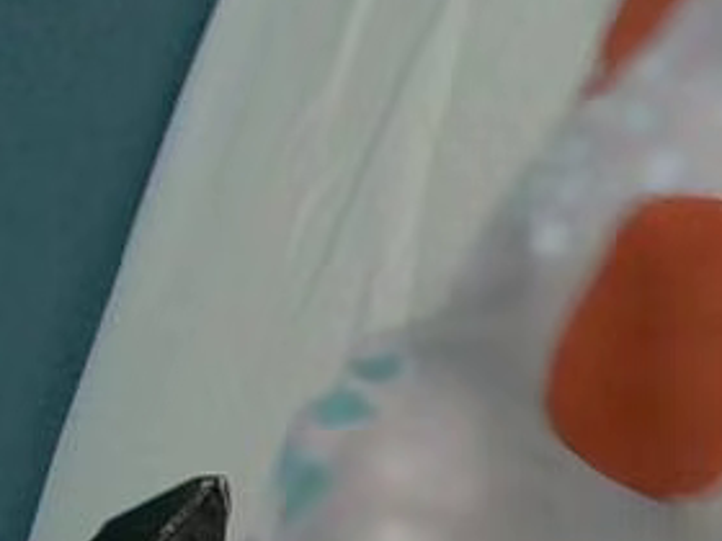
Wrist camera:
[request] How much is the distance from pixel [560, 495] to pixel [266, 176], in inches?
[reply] 11.5 in.
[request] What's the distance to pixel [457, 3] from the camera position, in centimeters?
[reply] 43.7 cm.
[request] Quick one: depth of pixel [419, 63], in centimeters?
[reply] 43.4 cm.
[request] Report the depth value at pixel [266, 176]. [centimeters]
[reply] 44.4 cm.
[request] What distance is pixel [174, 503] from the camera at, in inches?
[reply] 4.0 in.
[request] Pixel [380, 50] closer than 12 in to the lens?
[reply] No.
